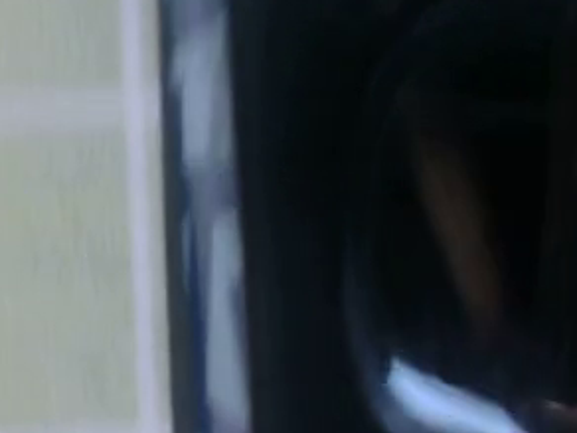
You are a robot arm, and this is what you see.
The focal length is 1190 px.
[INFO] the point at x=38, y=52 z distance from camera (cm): 17.4
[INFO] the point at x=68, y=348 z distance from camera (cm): 17.6
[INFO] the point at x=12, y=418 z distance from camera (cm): 17.4
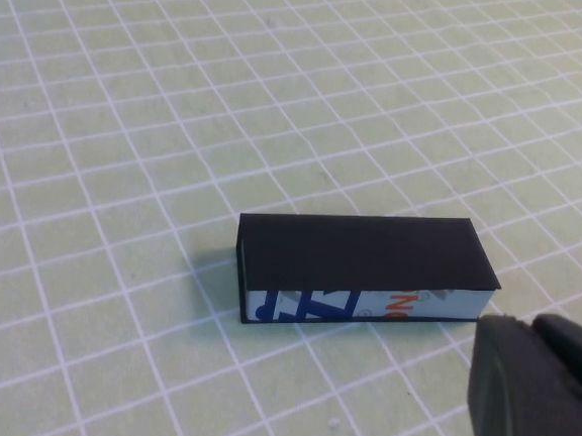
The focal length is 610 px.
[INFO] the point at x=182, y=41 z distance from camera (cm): 61.1
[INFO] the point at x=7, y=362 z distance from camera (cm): 36.0
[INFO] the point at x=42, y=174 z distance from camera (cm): 46.7
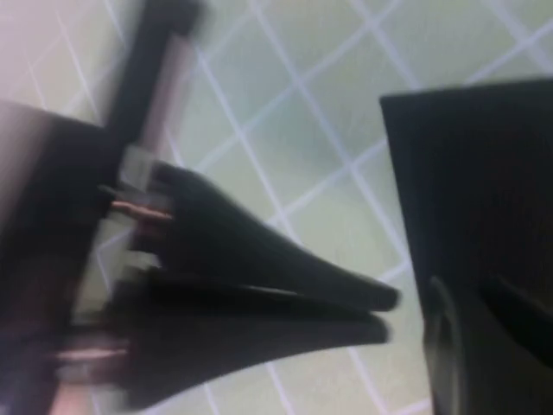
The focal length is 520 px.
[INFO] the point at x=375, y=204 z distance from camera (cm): 24.5
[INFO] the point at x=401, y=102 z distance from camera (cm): 24.0
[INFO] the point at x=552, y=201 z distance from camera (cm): 19.7
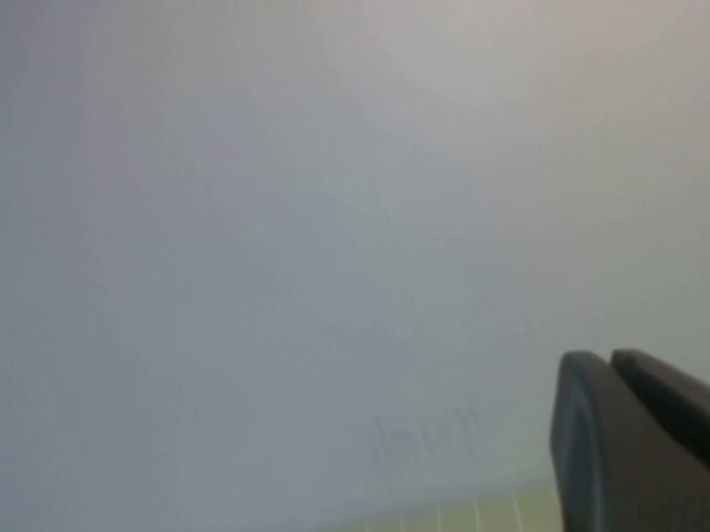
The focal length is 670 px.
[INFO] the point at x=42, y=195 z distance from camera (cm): 73.2
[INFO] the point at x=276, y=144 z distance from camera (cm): 69.7
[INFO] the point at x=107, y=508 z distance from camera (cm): 87.2
